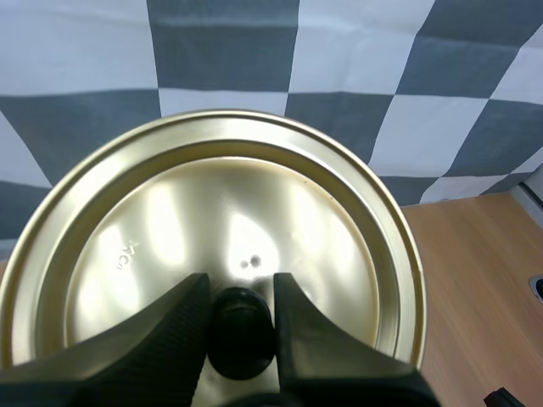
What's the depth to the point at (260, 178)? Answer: It's 160 millimeters away.
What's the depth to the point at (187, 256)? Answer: It's 148 millimeters away.
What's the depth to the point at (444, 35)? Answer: It's 404 millimeters away.
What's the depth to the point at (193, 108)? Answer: It's 400 millimeters away.
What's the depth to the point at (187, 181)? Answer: It's 154 millimeters away.
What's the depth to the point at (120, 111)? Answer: It's 374 millimeters away.
